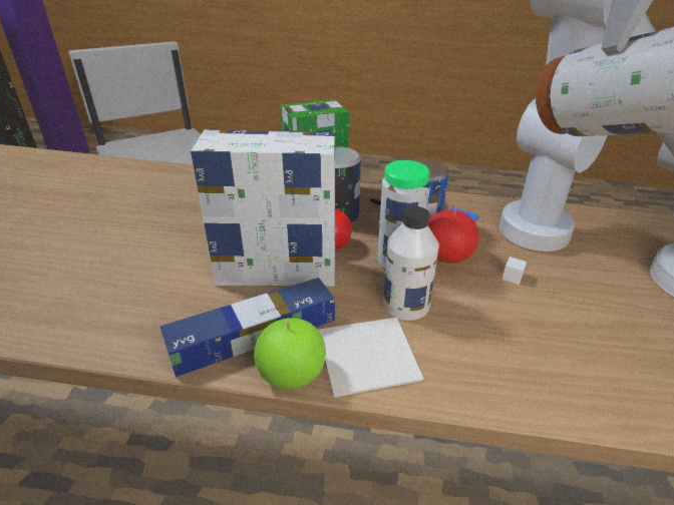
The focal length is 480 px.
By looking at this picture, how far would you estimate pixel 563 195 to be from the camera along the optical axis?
2.274 ft

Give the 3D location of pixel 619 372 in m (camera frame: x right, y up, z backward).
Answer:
(0.324, -0.138, -0.530)

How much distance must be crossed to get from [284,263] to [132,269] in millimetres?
219

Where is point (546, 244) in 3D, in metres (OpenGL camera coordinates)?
(0.319, 0.012, -0.713)

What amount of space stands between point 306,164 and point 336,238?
164mm

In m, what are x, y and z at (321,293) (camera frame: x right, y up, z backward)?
(-0.018, -0.049, -0.589)

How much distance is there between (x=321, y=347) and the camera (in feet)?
1.639

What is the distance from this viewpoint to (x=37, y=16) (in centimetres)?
235.9

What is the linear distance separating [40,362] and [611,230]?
827 mm

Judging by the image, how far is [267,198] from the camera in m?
0.582

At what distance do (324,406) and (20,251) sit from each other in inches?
20.21

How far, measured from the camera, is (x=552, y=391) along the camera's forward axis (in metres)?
0.510

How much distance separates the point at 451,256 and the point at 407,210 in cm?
14.9

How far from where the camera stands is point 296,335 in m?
0.490

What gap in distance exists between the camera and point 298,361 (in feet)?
1.573

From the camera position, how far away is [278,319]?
1.827 feet

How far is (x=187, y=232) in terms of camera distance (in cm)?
76.6
